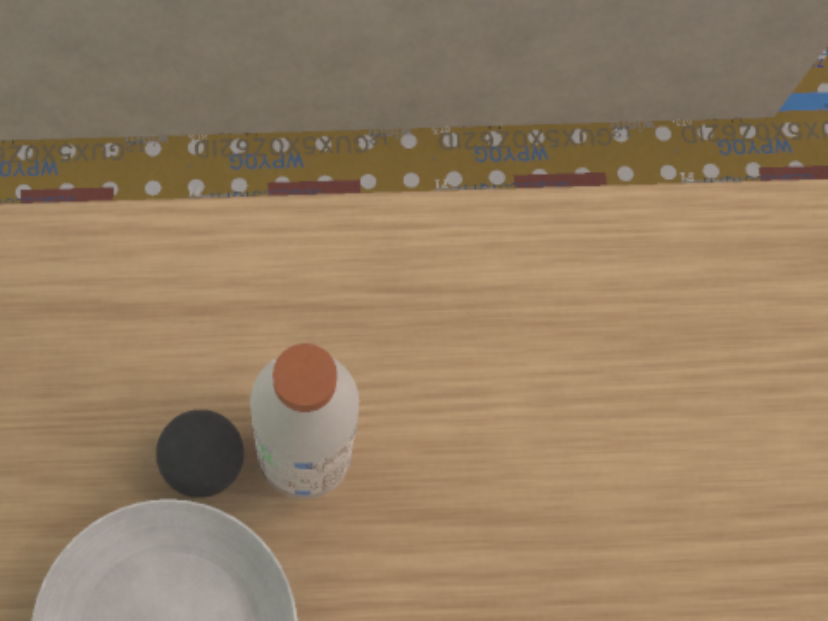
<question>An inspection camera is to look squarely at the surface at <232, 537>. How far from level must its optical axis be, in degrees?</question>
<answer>27 degrees</answer>
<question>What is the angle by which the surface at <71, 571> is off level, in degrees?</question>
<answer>64 degrees</answer>
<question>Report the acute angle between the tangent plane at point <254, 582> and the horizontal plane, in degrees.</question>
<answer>54 degrees</answer>
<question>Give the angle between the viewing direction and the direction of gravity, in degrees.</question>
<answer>19 degrees</answer>
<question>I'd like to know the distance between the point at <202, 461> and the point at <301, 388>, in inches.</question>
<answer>5 inches</answer>
